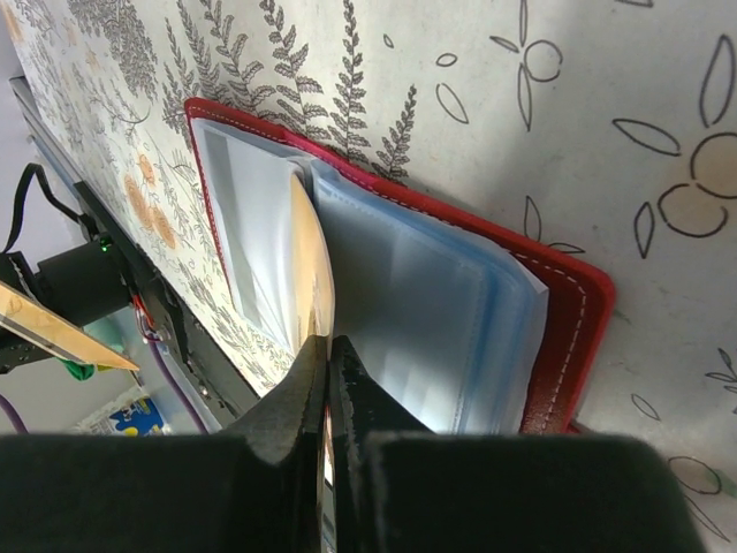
[request] Quick one: the spot at (290, 209) nearer the lens than the spot at (449, 152)? Format: JSON
[reply] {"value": false}
[request] Is the card holder at (577, 312) nearer to the camera than the spot at (232, 139), or the other way round? Format: JSON
[reply] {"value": "card holder at (577, 312)"}
[request] Guess how far the spot at (176, 351) is from the lens. (in cm) Format: JSON
[reply] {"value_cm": 39.6}
[request] Compute the depth of the spot at (643, 327) in camera coordinates. (in cm) Format: JSON
[reply] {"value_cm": 9.1}
[request] What's the distance from my viewpoint to the spot at (457, 59)? (in cm) Format: JSON
[reply] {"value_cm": 9.6}
[request] Tell me how far into the scene the spot at (97, 206) sits, measured from the camera. (in cm) Format: JSON
[reply] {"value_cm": 41.9}
[request] Length of the straight line joining the card holder at (577, 312) and the spot at (643, 327)? (in cm) Format: JSON
[reply] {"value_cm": 1.1}
[request] how far is the spot at (97, 206) from the spot at (449, 152) in real life
(in cm) Format: JSON
[reply] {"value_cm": 40.4}
